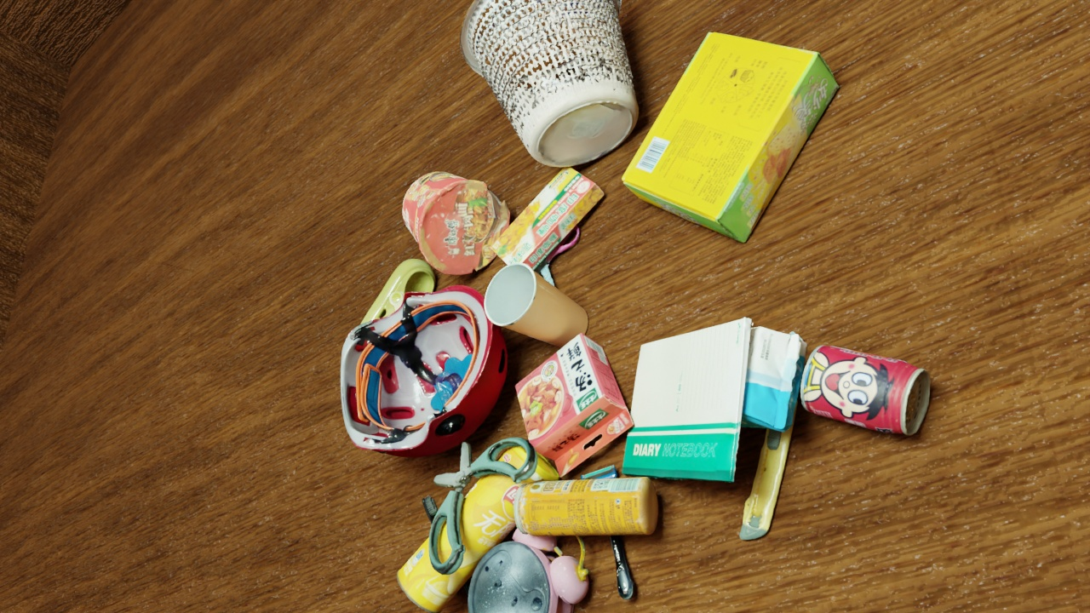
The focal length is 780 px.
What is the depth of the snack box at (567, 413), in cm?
91.1
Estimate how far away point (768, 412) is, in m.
0.76
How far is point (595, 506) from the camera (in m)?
0.80
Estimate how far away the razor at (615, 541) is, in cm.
84.2
